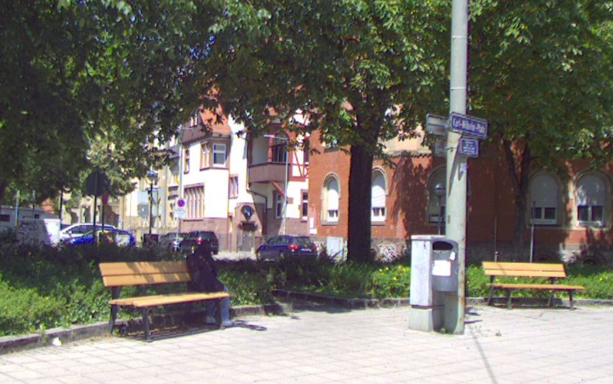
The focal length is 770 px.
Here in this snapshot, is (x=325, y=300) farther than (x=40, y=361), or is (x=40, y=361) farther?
(x=325, y=300)

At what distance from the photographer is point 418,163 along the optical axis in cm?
3773

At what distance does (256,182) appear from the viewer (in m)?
58.6

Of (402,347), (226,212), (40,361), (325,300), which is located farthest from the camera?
(226,212)

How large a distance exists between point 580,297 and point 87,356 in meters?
12.6

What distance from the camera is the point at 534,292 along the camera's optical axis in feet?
55.1

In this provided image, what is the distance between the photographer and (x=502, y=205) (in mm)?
38299

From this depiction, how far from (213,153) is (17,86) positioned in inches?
1814

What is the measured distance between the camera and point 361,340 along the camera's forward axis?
32.1 ft

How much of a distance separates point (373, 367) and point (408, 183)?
1178 inches

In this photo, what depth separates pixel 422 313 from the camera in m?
11.4

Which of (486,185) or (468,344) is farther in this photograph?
(486,185)

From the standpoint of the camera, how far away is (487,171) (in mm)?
38074

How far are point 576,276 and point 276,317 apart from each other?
9.25 m

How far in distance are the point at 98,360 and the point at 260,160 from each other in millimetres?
52002

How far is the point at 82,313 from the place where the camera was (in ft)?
28.3

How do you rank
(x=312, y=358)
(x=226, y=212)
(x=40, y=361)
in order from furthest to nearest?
1. (x=226, y=212)
2. (x=312, y=358)
3. (x=40, y=361)

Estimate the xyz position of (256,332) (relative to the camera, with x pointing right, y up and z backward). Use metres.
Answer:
(-0.63, -1.67, -9.53)

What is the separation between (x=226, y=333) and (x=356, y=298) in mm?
4916

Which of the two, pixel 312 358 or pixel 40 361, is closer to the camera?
pixel 40 361

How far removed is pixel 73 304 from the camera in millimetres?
8696

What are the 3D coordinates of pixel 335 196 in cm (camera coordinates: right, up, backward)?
(147, -26, -4383)

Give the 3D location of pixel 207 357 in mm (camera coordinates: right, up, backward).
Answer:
(-997, -1590, -7614)
